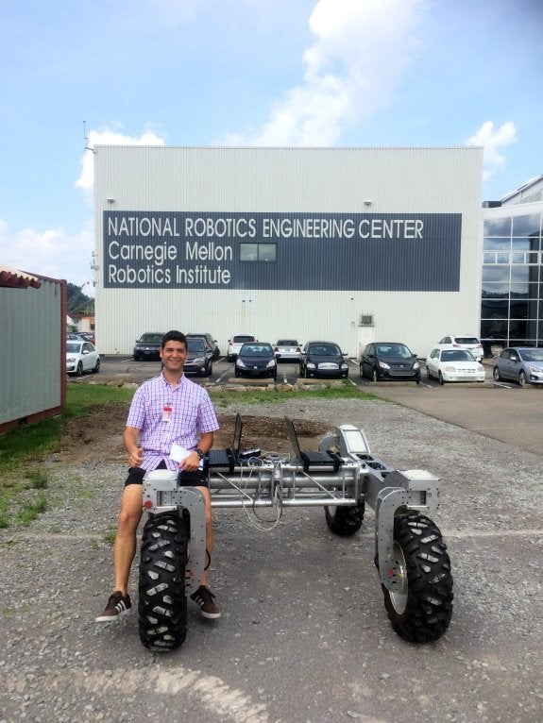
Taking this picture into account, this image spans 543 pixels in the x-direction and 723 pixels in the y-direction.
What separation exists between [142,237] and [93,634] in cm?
3712

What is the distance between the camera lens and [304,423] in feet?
38.9

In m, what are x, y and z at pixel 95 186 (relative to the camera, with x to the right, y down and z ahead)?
(-11.45, -11.42, 38.56)

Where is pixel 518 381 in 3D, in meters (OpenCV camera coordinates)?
(9.33, 0.77, 22.30)

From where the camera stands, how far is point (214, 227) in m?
38.5

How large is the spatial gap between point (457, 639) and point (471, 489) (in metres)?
3.71

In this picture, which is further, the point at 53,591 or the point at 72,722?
the point at 53,591

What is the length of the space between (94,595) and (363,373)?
22106 millimetres

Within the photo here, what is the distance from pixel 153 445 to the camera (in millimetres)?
3932

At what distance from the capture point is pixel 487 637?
3.46m

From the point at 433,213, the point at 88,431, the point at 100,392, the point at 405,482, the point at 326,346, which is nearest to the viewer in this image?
the point at 405,482

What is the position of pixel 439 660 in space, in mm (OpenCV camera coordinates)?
(910, 1619, 3203)

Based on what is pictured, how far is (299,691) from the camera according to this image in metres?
2.91

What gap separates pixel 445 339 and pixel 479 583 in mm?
31369

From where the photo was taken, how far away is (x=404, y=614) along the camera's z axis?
331 centimetres

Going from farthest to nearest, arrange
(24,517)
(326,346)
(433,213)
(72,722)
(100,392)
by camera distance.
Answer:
(433,213), (326,346), (100,392), (24,517), (72,722)

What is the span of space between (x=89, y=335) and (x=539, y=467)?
53.7 meters

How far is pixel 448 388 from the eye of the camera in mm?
20812

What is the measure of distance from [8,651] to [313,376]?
833 inches

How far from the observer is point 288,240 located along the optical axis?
3856cm

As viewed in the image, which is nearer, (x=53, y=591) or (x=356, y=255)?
(x=53, y=591)

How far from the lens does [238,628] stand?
3.55m

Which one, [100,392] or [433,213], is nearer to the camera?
[100,392]
